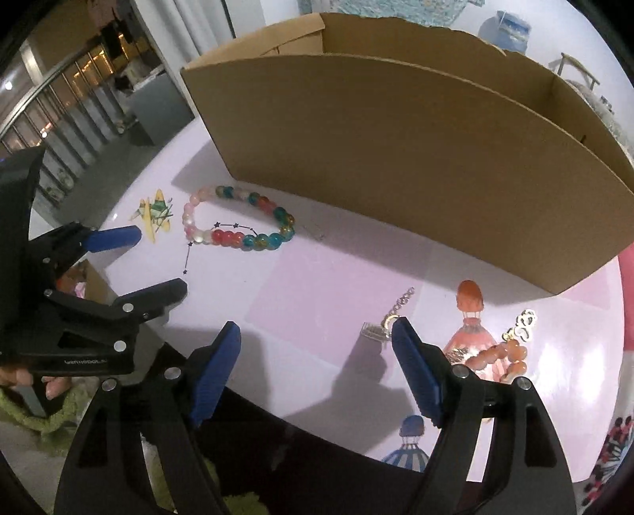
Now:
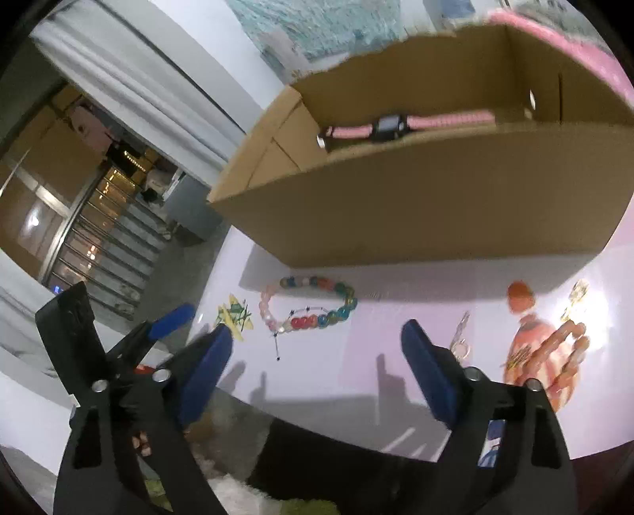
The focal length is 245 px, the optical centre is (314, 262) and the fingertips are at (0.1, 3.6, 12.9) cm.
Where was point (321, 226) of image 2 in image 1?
[294, 134]
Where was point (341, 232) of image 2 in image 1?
[311, 149]
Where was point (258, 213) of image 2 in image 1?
[233, 97]
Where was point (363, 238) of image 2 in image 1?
[331, 166]
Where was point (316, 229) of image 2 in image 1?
[287, 135]
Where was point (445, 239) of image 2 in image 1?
[416, 204]
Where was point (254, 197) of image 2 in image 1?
[240, 73]
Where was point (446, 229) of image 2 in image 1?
[423, 194]
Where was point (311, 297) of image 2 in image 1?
[245, 214]
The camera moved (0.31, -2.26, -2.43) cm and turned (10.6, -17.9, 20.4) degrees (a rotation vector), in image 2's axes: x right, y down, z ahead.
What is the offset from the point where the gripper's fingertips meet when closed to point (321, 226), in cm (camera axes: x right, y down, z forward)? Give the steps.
In image 1: (294, 134)
Lens distortion: too large to triangulate
Depth by eye: about 16.3 cm
Right of the camera = (x - centre x) * depth / focal length = (321 - 314) * 16.3 / 245 = 0.5 cm
Down from the camera = (y - centre y) * depth / focal length = (226 - 262) * 16.3 / 245 = -2.4 cm
Offset = (right, down, depth) - fingertips = (0.5, -2.4, 16.3) - (0.1, 3.6, 12.9) = (0.4, -6.0, 3.4) cm
Would closing now pinch that exact spot? no
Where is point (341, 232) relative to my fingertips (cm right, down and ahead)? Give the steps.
In image 1: (311, 149)
Lens distortion: too large to triangulate
Depth by eye: about 16.4 cm
Right of the camera = (x - centre x) * depth / focal length = (341 - 314) * 16.4 / 245 = 1.8 cm
Down from the camera = (y - centre y) * depth / focal length = (232 - 262) * 16.4 / 245 = -2.0 cm
Offset = (right, down, depth) - fingertips = (1.8, -2.0, 16.4) - (0.1, 3.6, 12.9) = (1.7, -5.6, 3.5) cm
Would closing now pinch that exact spot? no
